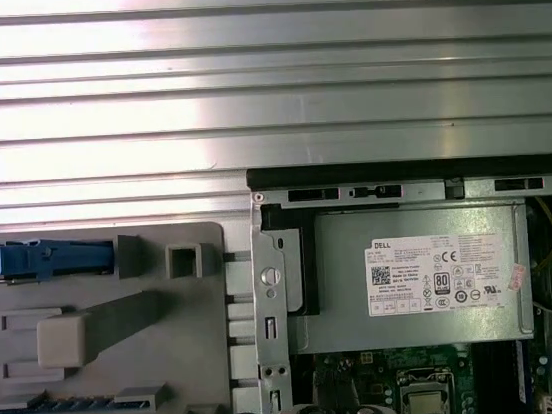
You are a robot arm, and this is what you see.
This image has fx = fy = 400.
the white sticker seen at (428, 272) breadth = 42 millimetres.
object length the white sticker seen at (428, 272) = 78 millimetres.
